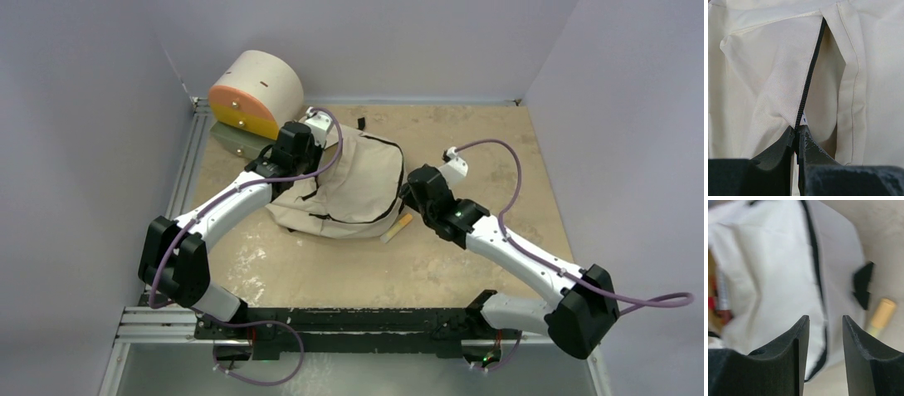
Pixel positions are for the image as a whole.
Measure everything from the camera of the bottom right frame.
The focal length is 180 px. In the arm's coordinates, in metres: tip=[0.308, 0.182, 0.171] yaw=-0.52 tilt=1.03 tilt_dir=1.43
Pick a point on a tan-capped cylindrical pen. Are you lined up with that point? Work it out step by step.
Tan-capped cylindrical pen: at (882, 314)
Going straight down, the gripper lands at: (875, 313)
Offset right in the picture ≈ 0.009 m
Offset up in the picture ≈ -0.002 m
Picture right, in the arm's axes = (cos(yaw), sin(yaw)) = (cos(-0.52), sin(-0.52)) = (0.868, -0.497)
Picture up, in the arm's axes = (-sin(yaw), cos(yaw)) = (0.497, 0.868)
Move = offset right × picture right + offset up × picture up = 0.009 × (0.868, -0.497) + (-0.002) × (0.497, 0.868) = (0.007, -0.006) m
Goal = tip + move = (0.308, 0.182) + (0.007, -0.006) = (0.315, 0.176) m
Distance to move = √(0.007² + (-0.006)²) = 0.009 m
Lined up (within 0.02 m)? 0.009 < 0.02, so yes
